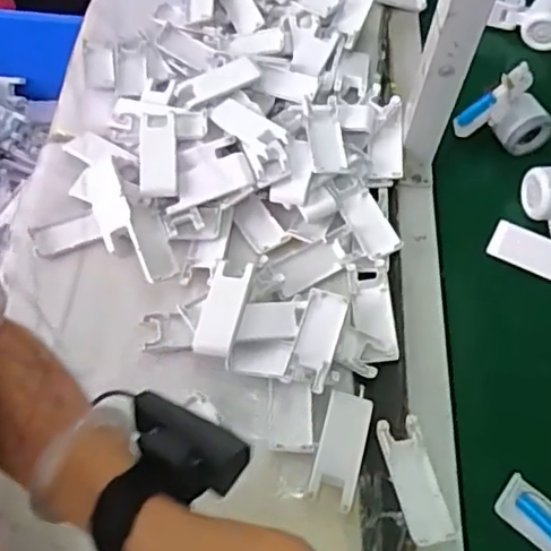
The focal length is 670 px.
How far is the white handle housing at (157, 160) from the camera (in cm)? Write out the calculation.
Endpoints: (157, 112), (159, 197)
True span ≈ 9.3 cm
Apparent span = √((159 − 157)² + (197 − 112)²) = 85 px
Depth = focal length × true span / apparent span = 670 × 9.3 / 85 = 73.3 cm
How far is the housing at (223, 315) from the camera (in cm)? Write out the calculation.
Endpoints: (248, 263), (219, 357)
True span ≈ 9.6 cm
Apparent span = √((248 − 219)² + (357 − 263)²) = 98 px
Depth = focal length × true span / apparent span = 670 × 9.6 / 98 = 65.6 cm
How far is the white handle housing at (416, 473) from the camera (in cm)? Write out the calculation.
Endpoints: (385, 420), (428, 547)
True span ≈ 11.6 cm
Apparent span = √((428 − 385)² + (547 − 420)²) = 134 px
Depth = focal length × true span / apparent span = 670 × 11.6 / 134 = 58.0 cm
